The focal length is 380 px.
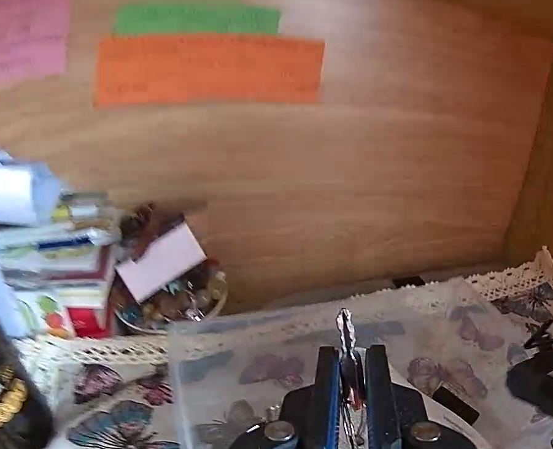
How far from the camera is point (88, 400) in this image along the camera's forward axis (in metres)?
0.251

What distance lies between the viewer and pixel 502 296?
0.393 meters

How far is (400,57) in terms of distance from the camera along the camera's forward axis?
34.1cm

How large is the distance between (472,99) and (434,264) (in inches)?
8.99

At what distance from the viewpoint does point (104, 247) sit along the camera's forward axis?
0.262m

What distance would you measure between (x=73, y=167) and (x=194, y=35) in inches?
6.25

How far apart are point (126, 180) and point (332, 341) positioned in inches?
9.64

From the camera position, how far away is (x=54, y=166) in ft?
1.018

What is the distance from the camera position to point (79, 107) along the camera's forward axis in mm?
295

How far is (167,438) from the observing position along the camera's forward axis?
0.233 meters

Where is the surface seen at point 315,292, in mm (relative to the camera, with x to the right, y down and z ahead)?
(44, 78, 425)

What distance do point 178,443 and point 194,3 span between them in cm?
34.2

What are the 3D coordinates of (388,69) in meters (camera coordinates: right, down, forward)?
(0.105, -0.159, 0.346)

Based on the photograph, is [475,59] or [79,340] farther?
[475,59]

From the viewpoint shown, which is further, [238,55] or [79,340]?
[238,55]

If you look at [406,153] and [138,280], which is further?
[406,153]

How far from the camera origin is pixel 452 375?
29.4cm
